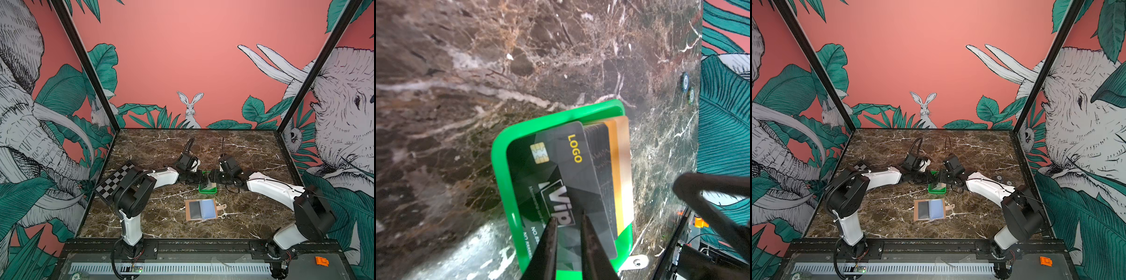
Horizontally, the tan card at pixel (623,170) is offset from the gripper to the right.
Only counting the approach direction, the tan card at pixel (623,170) is forward of the fingertip plane by 1.2 inches.
In the wrist view, the vertical jog that puts the tool tip in line with the tan card at pixel (623,170) is 0.6 inches up.
